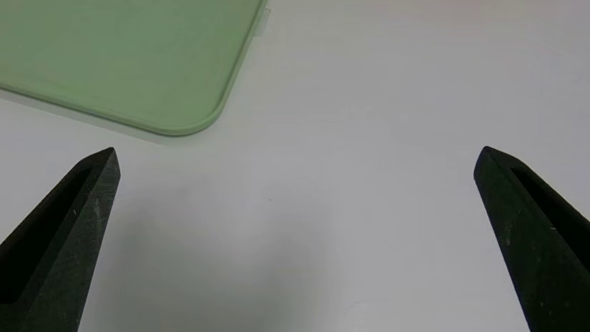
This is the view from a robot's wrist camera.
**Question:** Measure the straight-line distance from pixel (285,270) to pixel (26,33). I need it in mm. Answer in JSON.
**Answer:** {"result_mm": 252}

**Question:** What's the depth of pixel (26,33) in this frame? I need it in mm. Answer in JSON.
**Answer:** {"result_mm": 323}

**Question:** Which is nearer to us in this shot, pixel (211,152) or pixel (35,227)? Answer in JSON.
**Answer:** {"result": "pixel (35,227)"}

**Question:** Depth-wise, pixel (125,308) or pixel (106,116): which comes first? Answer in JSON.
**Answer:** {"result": "pixel (125,308)"}

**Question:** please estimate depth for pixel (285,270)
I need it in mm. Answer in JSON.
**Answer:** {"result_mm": 270}

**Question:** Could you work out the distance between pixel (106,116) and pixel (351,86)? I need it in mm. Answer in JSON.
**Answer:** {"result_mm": 171}

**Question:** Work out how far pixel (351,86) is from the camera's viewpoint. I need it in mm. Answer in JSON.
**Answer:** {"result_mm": 340}

